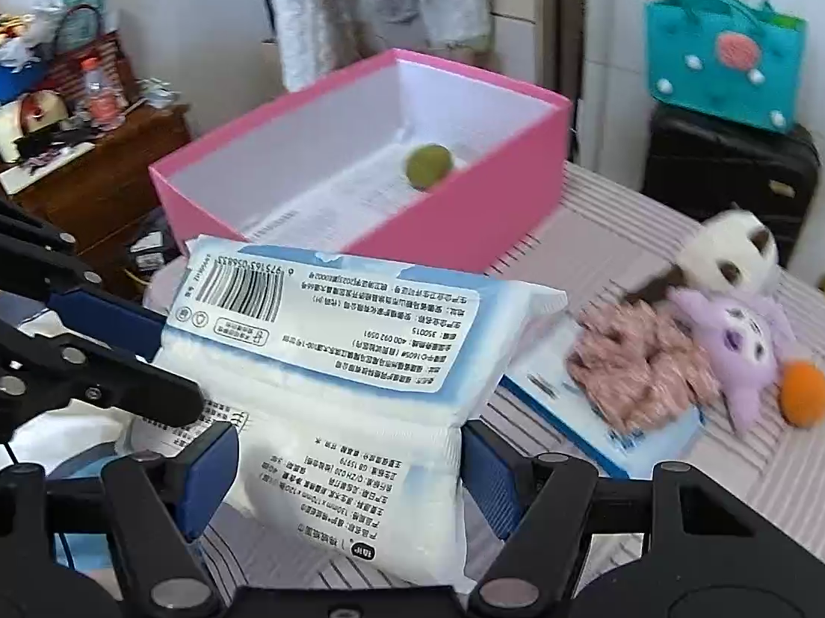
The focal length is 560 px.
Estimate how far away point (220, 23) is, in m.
1.497
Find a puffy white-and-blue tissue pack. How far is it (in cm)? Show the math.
Pixel: (350, 371)
Endpoints: (283, 532), (383, 261)
Span in pixels = √((383 - 283)² + (532 - 261)²) = 289 px
Physical span ≈ 8.6 cm
Depth = focal length · physical span / span in pixels = 560 · 8.6 / 289 = 16.7 cm
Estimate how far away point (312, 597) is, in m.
0.057
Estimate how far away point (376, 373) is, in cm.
15.4
